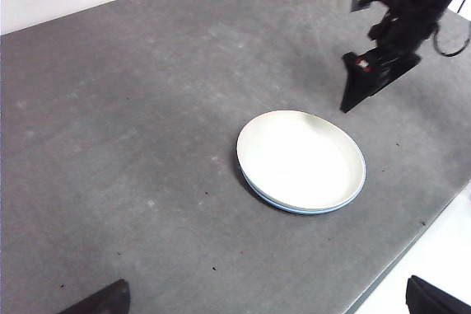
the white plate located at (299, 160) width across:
7.7 in
